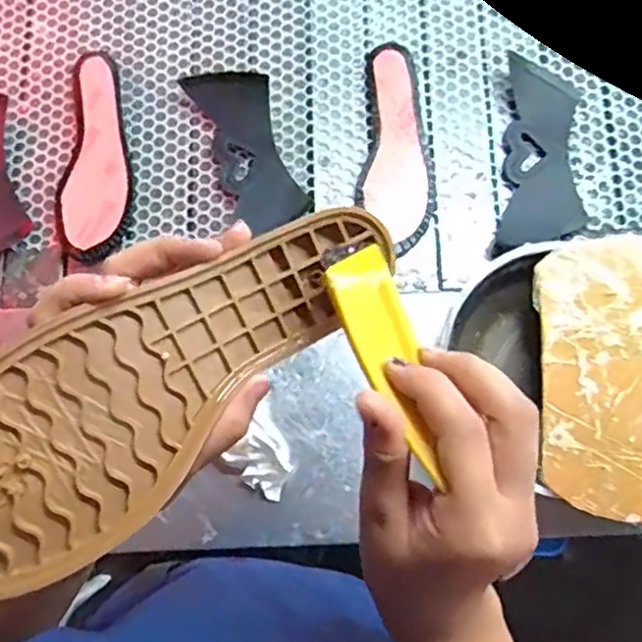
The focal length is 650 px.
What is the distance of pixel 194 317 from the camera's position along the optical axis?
0.297m

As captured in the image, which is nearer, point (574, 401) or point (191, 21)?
point (574, 401)

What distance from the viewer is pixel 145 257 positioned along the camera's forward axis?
0.975 feet

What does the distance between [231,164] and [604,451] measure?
0.467 meters

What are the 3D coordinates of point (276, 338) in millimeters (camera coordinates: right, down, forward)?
(-22, 8, 317)

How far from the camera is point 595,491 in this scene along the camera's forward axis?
0.546 metres

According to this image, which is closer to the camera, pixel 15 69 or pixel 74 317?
pixel 74 317

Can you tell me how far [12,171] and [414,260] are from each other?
1.468 ft

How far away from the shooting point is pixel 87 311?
274mm

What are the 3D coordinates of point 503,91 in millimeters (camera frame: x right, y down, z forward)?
(202, -254, 724)

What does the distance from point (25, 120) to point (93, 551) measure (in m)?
0.612

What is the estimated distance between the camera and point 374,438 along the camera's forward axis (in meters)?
0.249

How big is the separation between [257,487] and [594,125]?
52.7 centimetres

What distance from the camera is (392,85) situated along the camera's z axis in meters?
0.710

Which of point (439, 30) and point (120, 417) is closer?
point (120, 417)

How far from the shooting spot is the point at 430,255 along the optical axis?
69.3cm

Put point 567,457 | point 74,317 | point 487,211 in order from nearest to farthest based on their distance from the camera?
point 74,317
point 567,457
point 487,211

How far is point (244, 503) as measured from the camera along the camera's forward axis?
2.010 feet

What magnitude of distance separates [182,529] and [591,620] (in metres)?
0.995

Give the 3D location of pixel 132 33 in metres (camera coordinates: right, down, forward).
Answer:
(-0.217, -0.329, 0.750)

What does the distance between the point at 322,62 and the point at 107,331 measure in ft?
1.797

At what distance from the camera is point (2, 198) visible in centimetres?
71.0

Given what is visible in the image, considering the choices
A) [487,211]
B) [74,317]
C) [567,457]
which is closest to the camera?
[74,317]
